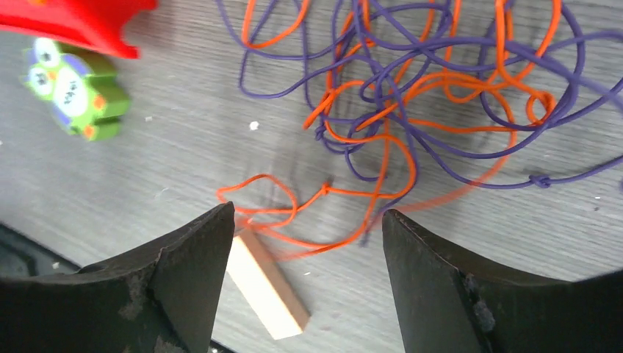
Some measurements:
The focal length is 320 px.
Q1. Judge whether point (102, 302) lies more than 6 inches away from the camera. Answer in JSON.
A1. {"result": false}

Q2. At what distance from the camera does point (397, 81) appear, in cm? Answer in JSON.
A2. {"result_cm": 14.4}

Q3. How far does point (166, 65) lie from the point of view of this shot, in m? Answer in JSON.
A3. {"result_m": 0.189}

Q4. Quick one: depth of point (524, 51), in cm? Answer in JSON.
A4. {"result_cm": 11.3}

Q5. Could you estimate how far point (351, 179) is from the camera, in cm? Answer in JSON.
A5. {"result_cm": 16.8}

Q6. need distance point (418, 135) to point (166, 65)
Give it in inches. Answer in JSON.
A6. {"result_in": 5.9}

